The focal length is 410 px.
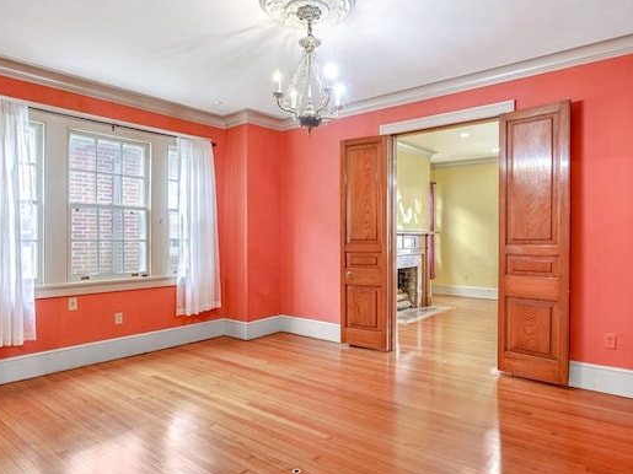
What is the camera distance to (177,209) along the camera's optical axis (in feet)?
16.8

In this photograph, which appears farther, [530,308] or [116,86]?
[116,86]

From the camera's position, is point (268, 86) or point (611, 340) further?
point (268, 86)

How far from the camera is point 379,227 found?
468 cm

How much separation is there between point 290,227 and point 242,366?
2105 millimetres

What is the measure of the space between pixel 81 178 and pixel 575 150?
473 cm

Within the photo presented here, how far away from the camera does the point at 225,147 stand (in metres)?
5.64

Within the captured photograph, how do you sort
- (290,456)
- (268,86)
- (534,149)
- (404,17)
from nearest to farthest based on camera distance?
(290,456), (404,17), (534,149), (268,86)

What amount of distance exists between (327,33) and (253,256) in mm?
3032

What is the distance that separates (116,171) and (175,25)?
6.80ft

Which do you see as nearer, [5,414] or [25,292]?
[5,414]

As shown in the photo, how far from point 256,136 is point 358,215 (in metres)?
1.78

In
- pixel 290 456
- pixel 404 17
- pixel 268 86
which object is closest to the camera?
pixel 290 456

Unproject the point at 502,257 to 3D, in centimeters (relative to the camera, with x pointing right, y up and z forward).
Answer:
(174, -19, 374)

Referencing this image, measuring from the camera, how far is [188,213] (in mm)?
5070

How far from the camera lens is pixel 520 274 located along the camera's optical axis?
3.62 meters

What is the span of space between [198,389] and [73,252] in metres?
1.97

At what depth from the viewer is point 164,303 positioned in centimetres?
498

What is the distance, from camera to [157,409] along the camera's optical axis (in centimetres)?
318

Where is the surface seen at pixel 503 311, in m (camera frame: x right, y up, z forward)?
(1.75, -0.70, 3.74)

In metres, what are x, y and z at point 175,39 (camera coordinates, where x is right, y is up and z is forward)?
(-1.13, 1.58, 3.35)

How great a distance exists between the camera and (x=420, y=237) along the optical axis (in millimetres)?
7576

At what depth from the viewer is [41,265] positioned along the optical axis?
4038mm
